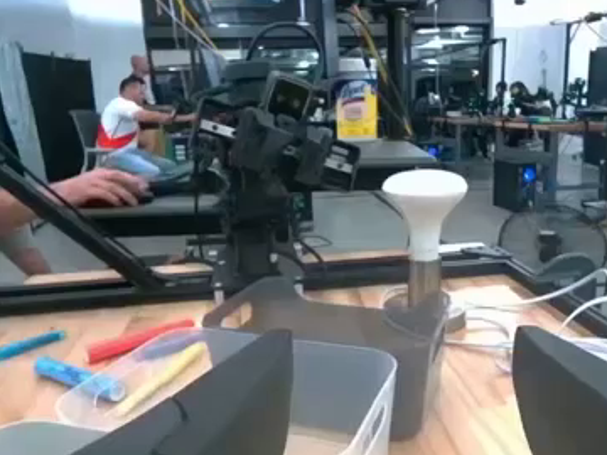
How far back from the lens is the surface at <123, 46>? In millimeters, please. 5170 millimeters
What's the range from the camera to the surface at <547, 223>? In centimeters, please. 284.6 centimeters
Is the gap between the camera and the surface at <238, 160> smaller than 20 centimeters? no
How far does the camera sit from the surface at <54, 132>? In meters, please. 5.322 meters
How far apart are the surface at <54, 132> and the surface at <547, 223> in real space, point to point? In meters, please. 4.459 meters
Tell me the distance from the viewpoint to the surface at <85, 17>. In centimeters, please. 515.3 centimeters
